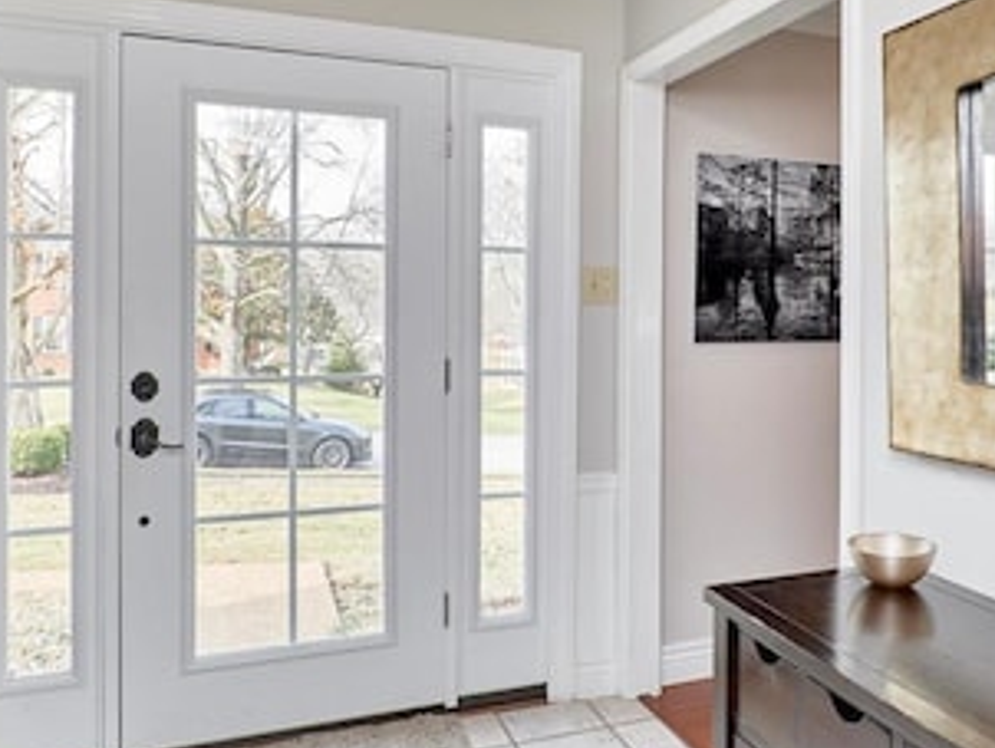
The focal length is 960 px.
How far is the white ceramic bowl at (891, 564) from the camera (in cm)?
171.4
